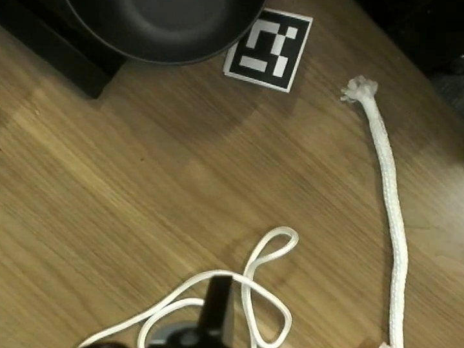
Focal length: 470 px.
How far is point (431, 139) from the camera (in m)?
0.46
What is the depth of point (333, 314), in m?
0.49
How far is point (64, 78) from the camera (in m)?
0.44
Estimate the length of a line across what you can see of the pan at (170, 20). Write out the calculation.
True size ~ 13.1 cm
Edge pixels: (84, 28), (249, 28)
Apparent size = 249 - 84 = 165 px
